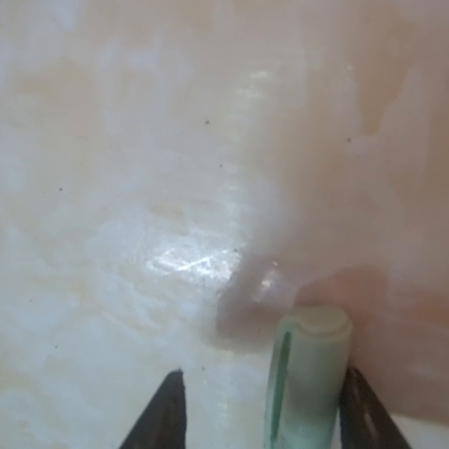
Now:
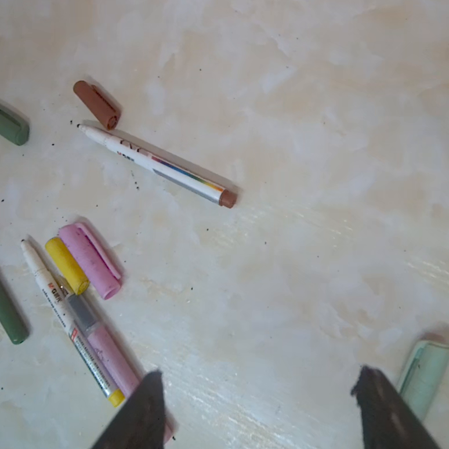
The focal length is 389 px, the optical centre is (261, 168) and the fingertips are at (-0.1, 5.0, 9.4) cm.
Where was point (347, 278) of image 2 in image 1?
[122, 217]
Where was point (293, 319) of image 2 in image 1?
[73, 312]
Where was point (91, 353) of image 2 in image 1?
out of view
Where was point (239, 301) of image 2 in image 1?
out of view
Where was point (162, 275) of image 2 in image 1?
out of view
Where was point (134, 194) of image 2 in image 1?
out of view
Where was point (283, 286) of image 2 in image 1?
[35, 260]
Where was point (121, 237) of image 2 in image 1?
out of view
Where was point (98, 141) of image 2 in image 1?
out of view
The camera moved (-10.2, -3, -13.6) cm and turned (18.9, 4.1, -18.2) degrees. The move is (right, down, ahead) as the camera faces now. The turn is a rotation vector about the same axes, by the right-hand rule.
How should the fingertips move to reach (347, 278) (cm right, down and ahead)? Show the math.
Same point in image 1: (122, 217)
Lens distortion: small
With the camera's turn undone = (122, 217) rotated by (-18.9, -4.1, 18.2) degrees = (46, 301)
Disparity in x = 46 - 347 = -301 px
Pixels from centre = 46 - 261 = -215 px
Depth = (focal length * move right - pixels from centre * move ahead) / disparity = (389 * (-10.2) - (-215) * (-13.6)) / (-301) = (-3967.8 - 2924) / (-301) = -6891.8 / (-301) = 22.9 cm
Right of the camera ~ 5.1 cm
Down from the camera ~ 6.1 cm
Offset = (right, down, depth) - fingertips = (5.1, 6.1, 22.9) - (-0.1, 5.0, 9.4) = (5.2, 1.1, 13.5) cm
Between the fingers? no
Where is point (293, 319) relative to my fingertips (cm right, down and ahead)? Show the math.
Same point in image 1: (73, 312)
Lens distortion: small
With the camera's turn undone = (73, 312) rotated by (-18.9, -4.1, 18.2) degrees = (-68, 400)
Disparity in x = -68 - 293 = -361 px
Pixels from centre = -68 - 261 = -329 px
Depth = (focal length * move right - pixels from centre * move ahead) / disparity = (389 * (-10.2) - (-329) * (-13.6)) / (-361) = (-3967.8 - 4474.4) / (-361) = -8442.2 / (-361) = 23.4 cm
Right of the camera ~ 2.0 cm
Down from the camera ~ 8.5 cm
Offset = (right, down, depth) - fingertips = (2.0, 8.5, 23.4) - (-0.1, 5.0, 9.4) = (2.1, 3.5, 14.0) cm
Between the fingers? no
